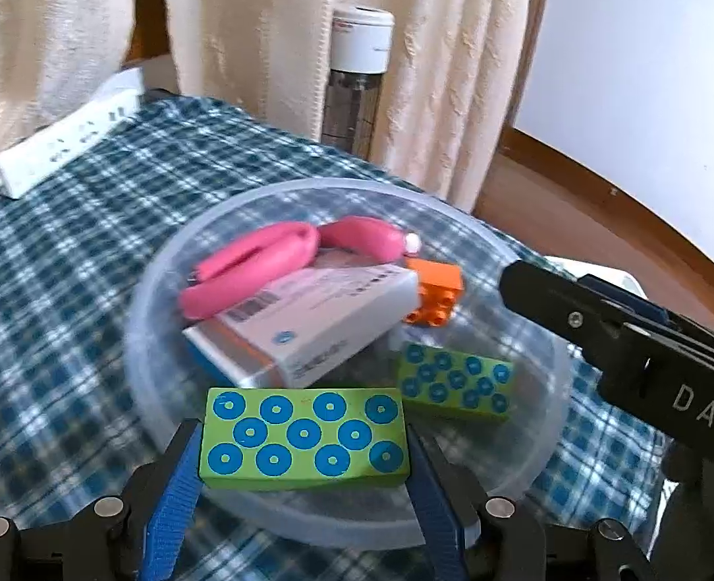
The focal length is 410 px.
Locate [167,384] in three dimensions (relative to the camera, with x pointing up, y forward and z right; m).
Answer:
(-0.041, 0.162, -0.083)

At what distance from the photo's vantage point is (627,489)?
0.173 metres

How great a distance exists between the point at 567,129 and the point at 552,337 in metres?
2.419

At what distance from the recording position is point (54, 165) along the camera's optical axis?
307mm

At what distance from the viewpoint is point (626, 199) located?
205.0 centimetres

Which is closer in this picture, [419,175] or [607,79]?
[419,175]

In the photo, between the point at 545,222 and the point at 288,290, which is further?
the point at 545,222

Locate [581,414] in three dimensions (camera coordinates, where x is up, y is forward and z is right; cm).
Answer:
(-6.9, 20.7, 13.5)

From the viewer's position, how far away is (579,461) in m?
0.184

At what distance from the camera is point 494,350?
23.1 centimetres

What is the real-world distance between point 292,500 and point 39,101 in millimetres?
376

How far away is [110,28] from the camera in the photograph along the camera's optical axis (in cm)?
27.8

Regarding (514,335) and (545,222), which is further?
(545,222)

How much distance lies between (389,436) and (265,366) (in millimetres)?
62

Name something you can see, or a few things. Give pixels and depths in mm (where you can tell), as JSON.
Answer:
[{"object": "clear plastic bowl", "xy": [554, 394]}, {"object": "white power strip", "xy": [67, 155], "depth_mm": 319}]

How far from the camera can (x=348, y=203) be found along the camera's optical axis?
0.291 metres

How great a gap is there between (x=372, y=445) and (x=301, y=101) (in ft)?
1.693

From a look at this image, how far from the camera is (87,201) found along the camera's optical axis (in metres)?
0.280
